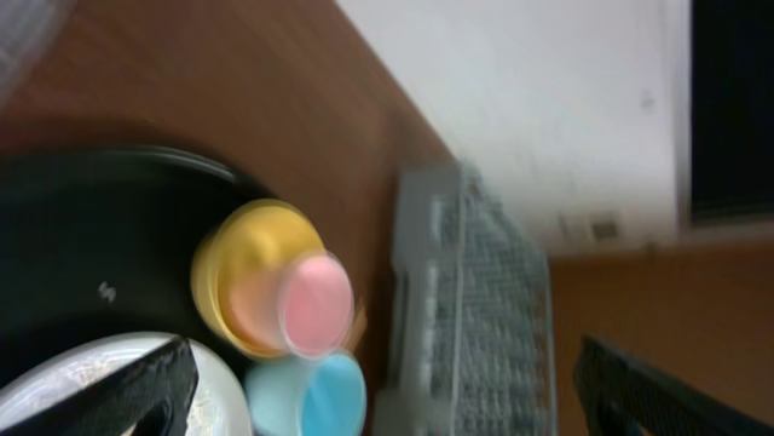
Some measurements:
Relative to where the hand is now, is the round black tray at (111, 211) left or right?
To center on the round black tray, the arm must translate left.
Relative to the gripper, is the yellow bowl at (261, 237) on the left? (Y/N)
Y
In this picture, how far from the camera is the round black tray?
The estimated depth of the round black tray from the camera is 26.7 centimeters.
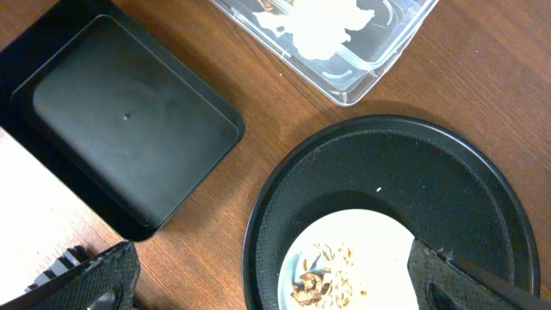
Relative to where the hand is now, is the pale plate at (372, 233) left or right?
To center on the pale plate, the arm must translate right.
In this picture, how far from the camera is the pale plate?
The estimated depth of the pale plate from the camera is 34.6 centimeters.
